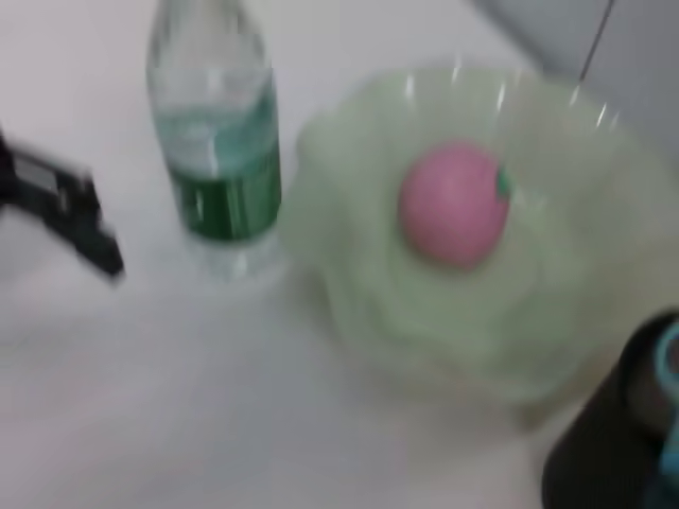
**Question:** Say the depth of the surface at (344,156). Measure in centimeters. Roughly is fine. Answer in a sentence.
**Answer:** That's 38 centimeters.

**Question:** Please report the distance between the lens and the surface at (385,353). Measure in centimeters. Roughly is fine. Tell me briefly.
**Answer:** Depth: 31 centimeters.

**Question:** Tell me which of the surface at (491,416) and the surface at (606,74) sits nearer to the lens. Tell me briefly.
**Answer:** The surface at (491,416).

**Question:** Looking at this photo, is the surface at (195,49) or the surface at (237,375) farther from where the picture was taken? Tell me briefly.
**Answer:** The surface at (237,375).

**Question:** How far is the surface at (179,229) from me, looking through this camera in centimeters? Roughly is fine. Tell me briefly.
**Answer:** Depth: 40 centimeters.

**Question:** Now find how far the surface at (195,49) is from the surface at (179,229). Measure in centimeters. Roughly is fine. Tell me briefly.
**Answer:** Straight line: 15 centimeters.

